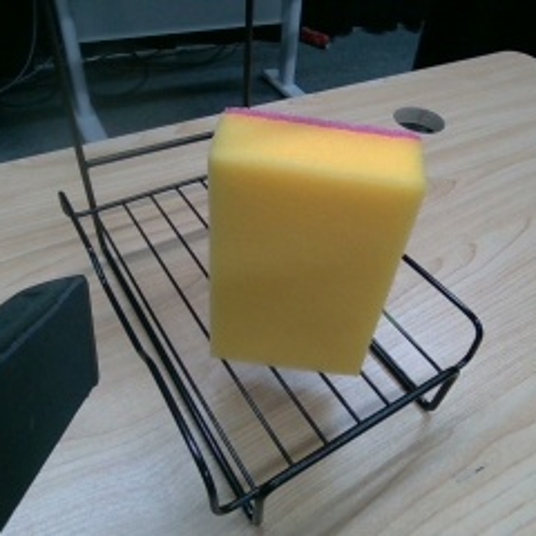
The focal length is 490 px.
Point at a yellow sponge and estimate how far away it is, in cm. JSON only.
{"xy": [318, 182], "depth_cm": 15.0}
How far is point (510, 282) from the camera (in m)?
0.324
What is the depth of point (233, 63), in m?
2.015
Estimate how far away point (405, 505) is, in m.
0.220
